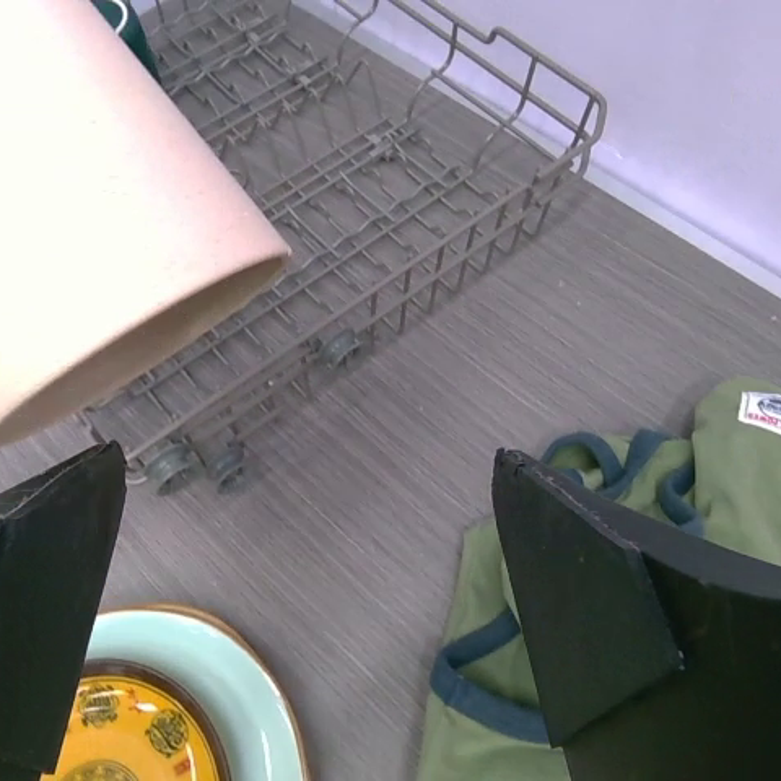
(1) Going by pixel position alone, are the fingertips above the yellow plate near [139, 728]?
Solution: yes
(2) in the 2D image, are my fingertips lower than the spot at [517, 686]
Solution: no
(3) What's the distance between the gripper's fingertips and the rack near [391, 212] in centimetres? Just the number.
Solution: 42.5
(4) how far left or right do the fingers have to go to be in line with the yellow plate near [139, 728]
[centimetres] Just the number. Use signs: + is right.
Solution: -9.4
